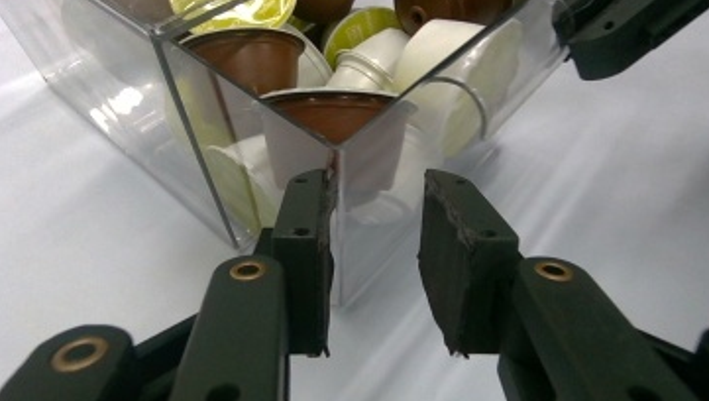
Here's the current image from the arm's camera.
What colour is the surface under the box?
The surface is white or pale grey.
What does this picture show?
A dark two-fingered gripper is at the corner of a clear plastic box that holds brown, white and yellow-green pods on a pale surface.
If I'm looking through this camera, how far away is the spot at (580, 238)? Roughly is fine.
Its depth is about 8 inches.
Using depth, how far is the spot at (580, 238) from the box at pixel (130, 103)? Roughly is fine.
Roughly 8 inches.
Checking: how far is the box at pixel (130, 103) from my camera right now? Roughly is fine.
Estimated at 7 inches.
